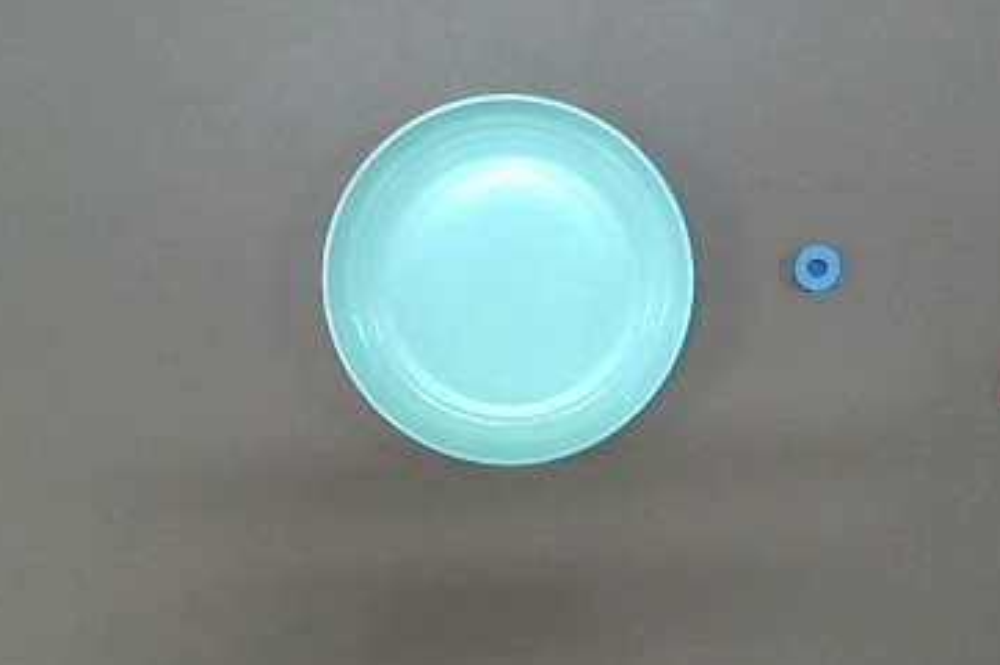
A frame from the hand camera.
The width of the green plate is 20 centimeters.
